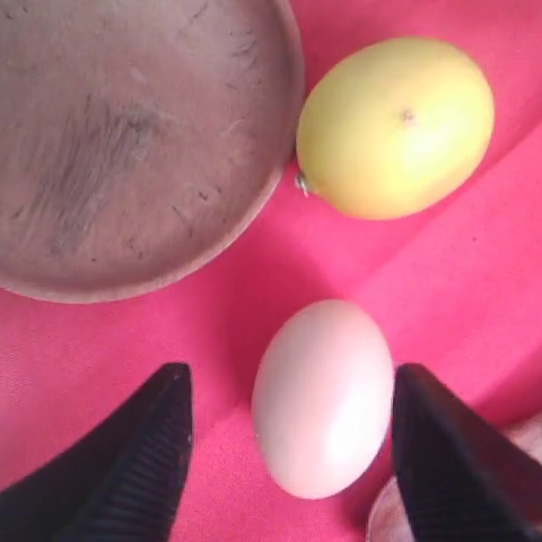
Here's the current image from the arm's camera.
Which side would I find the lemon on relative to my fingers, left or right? right
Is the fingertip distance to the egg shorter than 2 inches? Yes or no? Yes.
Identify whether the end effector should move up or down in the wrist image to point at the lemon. up
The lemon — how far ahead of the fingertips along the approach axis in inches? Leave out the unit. 2.1
